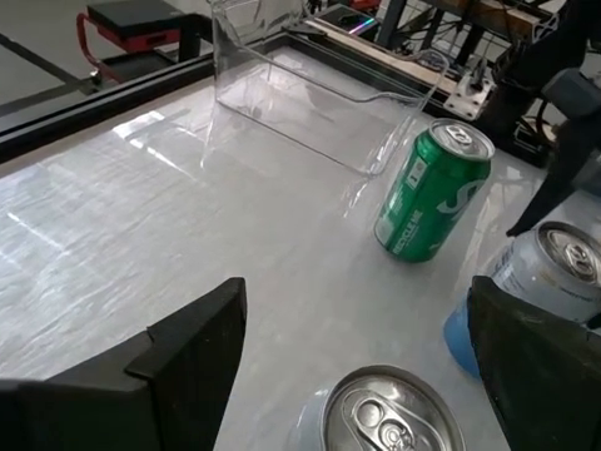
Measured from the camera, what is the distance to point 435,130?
12.48 inches

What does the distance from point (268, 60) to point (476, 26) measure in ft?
4.055

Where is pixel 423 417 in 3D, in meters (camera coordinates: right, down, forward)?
(0.048, 0.075, 0.155)

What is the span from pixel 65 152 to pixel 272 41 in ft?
1.267

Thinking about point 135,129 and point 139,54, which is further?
point 139,54

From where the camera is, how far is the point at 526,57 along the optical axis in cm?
49.6

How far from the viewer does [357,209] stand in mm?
424

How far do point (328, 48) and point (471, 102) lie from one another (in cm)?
25.5

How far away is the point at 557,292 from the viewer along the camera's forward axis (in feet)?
0.769

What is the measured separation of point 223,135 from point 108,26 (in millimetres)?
1816

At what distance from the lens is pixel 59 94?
1.994 meters

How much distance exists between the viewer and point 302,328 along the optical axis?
0.311 meters

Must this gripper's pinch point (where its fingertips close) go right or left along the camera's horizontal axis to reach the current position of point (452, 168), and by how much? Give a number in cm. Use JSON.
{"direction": "right", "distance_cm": 10.1}

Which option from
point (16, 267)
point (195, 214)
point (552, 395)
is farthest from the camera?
point (195, 214)

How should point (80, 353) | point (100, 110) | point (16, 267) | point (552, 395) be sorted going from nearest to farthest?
point (552, 395) < point (80, 353) < point (16, 267) < point (100, 110)

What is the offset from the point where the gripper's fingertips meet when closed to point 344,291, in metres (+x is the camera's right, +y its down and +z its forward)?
(0.022, 0.036, 0.236)

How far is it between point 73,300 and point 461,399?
291 millimetres

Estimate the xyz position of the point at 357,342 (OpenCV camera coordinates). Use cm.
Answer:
(4.5, 9.1, 31.2)

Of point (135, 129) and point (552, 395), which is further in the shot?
point (135, 129)

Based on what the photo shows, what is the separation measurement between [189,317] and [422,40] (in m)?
3.131

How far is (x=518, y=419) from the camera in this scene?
8.0 centimetres

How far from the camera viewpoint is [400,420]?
0.152 meters

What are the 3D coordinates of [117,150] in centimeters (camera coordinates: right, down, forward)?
(-18.2, -7.4, 41.3)

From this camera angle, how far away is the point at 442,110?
2.024 feet

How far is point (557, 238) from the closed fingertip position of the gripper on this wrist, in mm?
202

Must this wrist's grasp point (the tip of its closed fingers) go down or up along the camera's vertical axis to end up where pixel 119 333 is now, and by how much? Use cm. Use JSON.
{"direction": "down", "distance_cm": 5.4}

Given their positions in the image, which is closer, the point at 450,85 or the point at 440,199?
the point at 440,199
